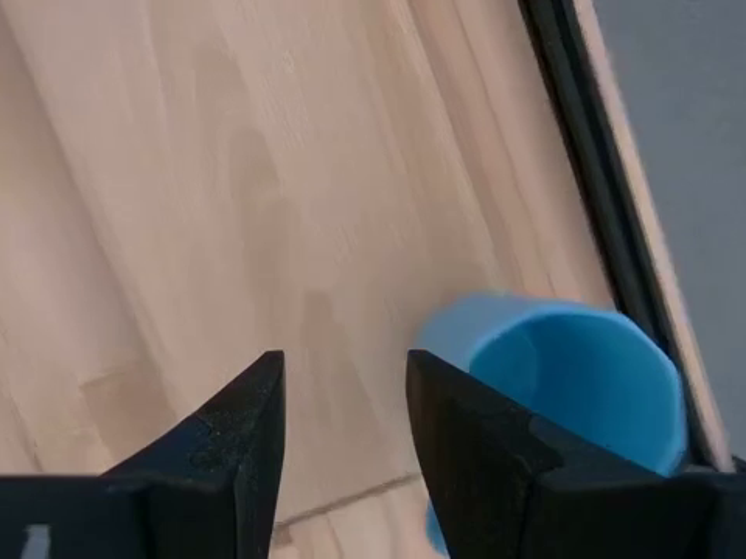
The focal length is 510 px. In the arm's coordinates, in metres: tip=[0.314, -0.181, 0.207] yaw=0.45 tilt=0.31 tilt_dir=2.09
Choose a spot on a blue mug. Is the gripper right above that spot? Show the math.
Blue mug: at (557, 387)
Going straight down, the gripper lands at: (330, 302)
Offset right in the image ≈ 0.111 m
Offset up in the image ≈ -0.041 m
Image right, in the arm's axes = (cos(yaw), sin(yaw)) = (cos(0.45), sin(0.45)) = (0.900, 0.435)
Image up, in the arm's axes = (-sin(yaw), cos(yaw)) = (-0.435, 0.900)
Move = offset right × image right + offset up × image up = 0.111 × (0.900, 0.435) + (-0.041) × (-0.435, 0.900) = (0.118, 0.011) m
New position = tip + move = (0.314, -0.181) + (0.118, 0.011) = (0.432, -0.170) m
Length of the move = √(0.118² + 0.011²) = 0.119 m
Lined up (within 0.02 m)? 0.119 ≥ 0.02, so no
